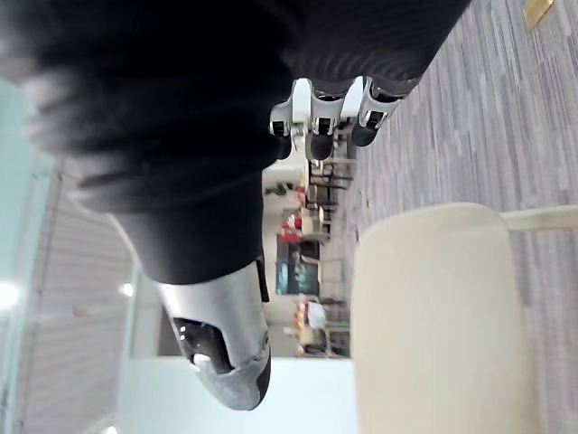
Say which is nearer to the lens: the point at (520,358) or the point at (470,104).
the point at (520,358)
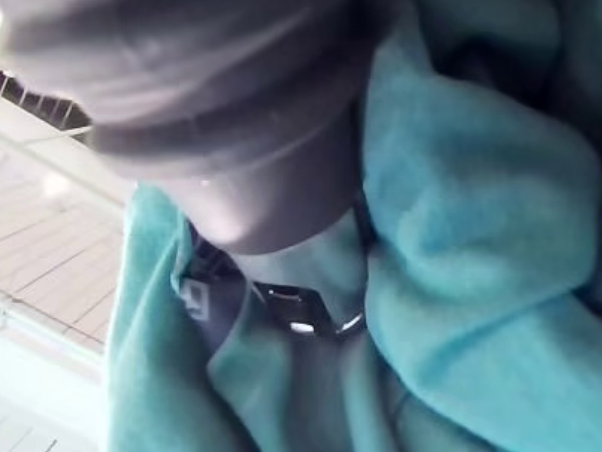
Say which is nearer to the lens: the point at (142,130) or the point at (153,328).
the point at (142,130)
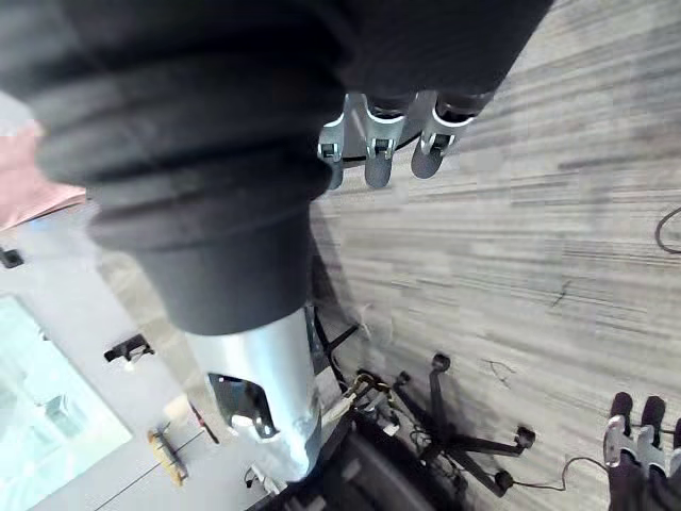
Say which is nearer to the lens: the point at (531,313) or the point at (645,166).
the point at (645,166)
